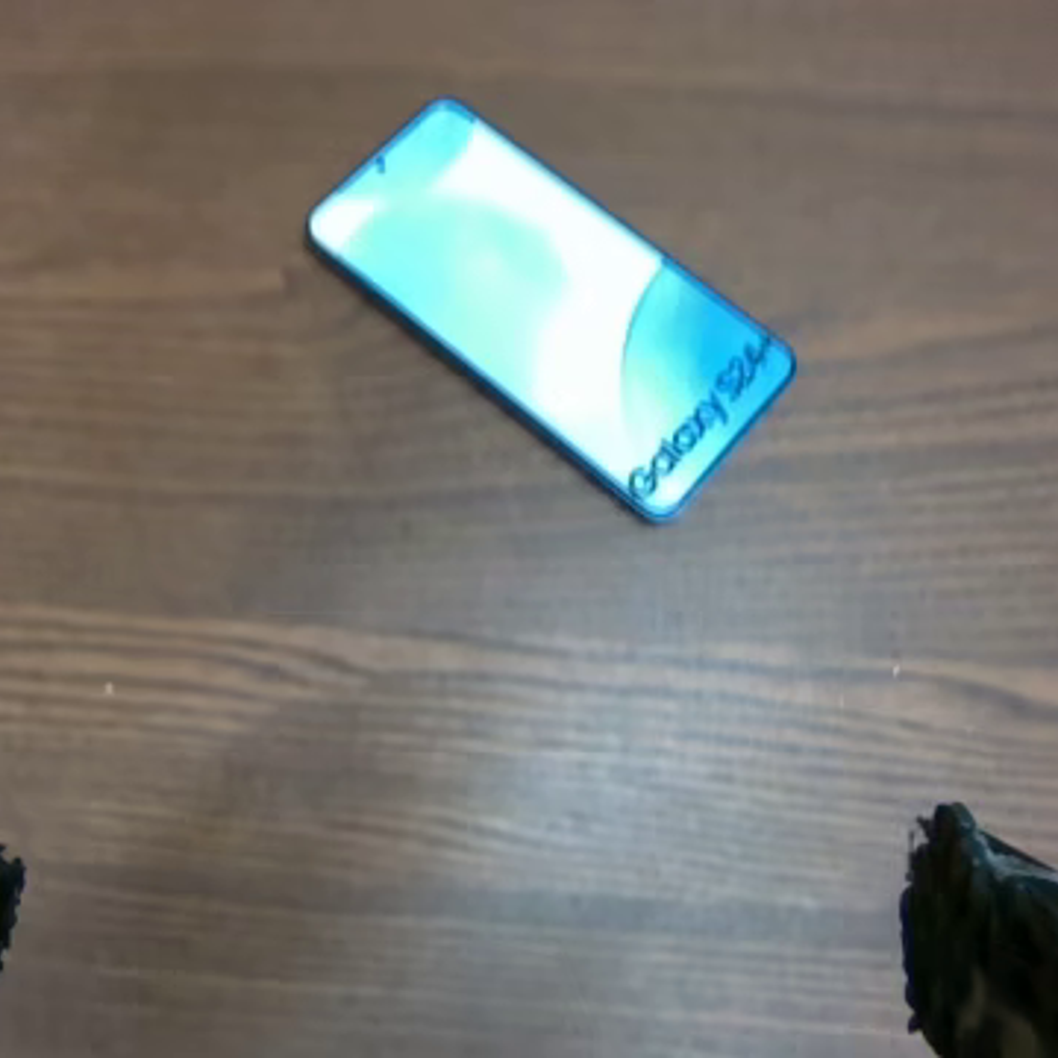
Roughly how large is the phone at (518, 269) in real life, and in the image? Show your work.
Real size ≈ 15.8 cm
Edge pixels: (377, 154), (732, 445)
Apparent size = √((732 - 377)² + (445 - 154)²) = 459 px
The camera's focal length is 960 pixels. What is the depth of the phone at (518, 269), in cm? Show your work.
Depth = focal length · real size / apparent size = 960 · 15.8 / 459 = 33.0 cm
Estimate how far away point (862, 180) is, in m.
0.34
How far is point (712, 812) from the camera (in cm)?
27.4
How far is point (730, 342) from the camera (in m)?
0.31
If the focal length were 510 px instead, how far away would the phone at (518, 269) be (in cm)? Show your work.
Depth = focal length · real size / apparent size = 510 · 15.8 / 459 = 17.6 cm
